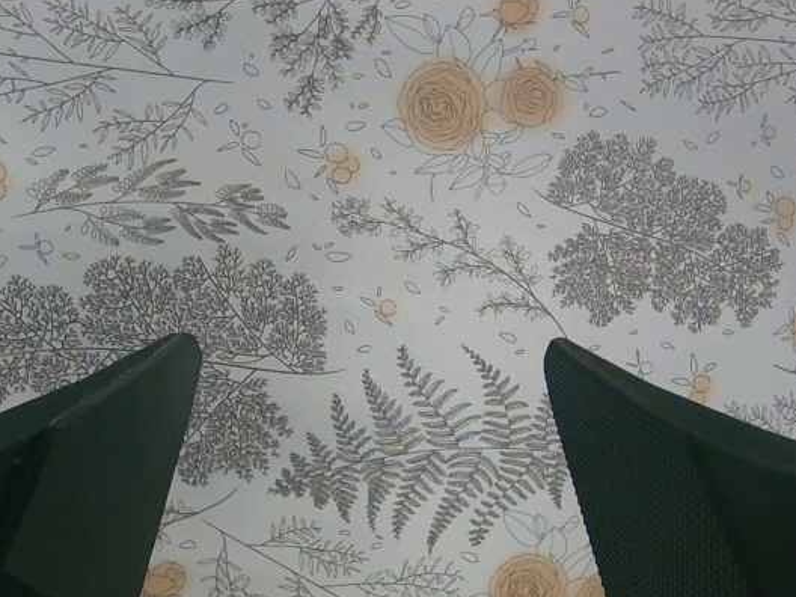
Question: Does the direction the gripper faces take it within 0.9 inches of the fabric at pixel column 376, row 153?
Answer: no

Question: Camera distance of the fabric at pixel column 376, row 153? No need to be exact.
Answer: approximately 10 inches

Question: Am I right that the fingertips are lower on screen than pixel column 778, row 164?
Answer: yes

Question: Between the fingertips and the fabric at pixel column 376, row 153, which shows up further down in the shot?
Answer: the fingertips

